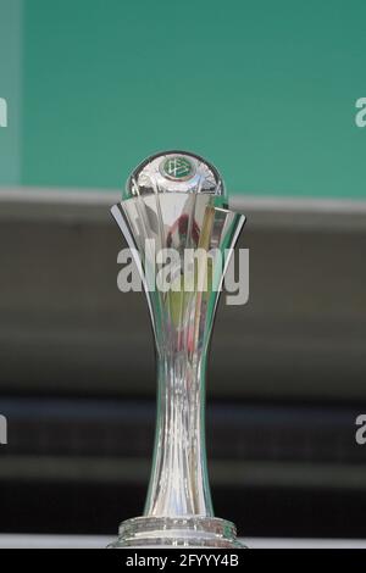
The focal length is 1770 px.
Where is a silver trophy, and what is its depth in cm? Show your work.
Location: (181, 338)
Endpoints: (177, 151), (184, 546)
Size in the image = √((184 − 177)² + (546 − 151)²) = 395 px
True size ≈ 55.1 cm
Distance from the camera = focal length × true size / size in the image = 1770 × 55.1 / 395 = 246.9 cm
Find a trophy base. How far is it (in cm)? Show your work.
Location: (177, 533)
Endpoints: (120, 533), (236, 533)
Size in the image = 236 − 120 = 116 px
True size ≈ 15.2 cm
Distance from the camera = focal length × true size / size in the image = 1770 × 15.2 / 116 = 231.9 cm
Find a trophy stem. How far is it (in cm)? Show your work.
Location: (179, 440)
Endpoints: (178, 516), (182, 351)
Size in the image = √((182 − 178)² + (516 − 351)²) = 165 px
True size ≈ 22.9 cm
Distance from the camera = focal length × true size / size in the image = 1770 × 22.9 / 165 = 245.7 cm
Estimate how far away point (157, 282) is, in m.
2.485
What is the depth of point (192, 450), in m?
2.455
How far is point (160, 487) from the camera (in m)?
2.431
